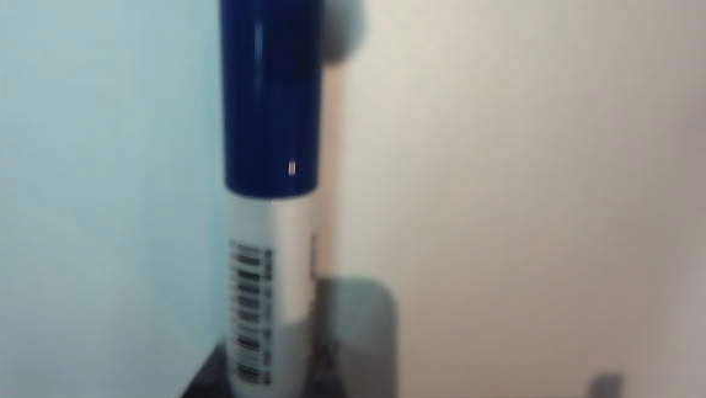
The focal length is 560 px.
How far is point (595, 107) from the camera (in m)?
0.09
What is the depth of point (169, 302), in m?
0.10
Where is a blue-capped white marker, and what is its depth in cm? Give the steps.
Position in the image: (269, 15)
Opposite edges: (228, 210), (315, 210)
Size in the image = 315 - 228 = 87 px
True size ≈ 1.2 cm
Depth = focal length * true size / size in the image = 560 * 1.2 / 87 = 7.7 cm
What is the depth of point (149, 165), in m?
0.09
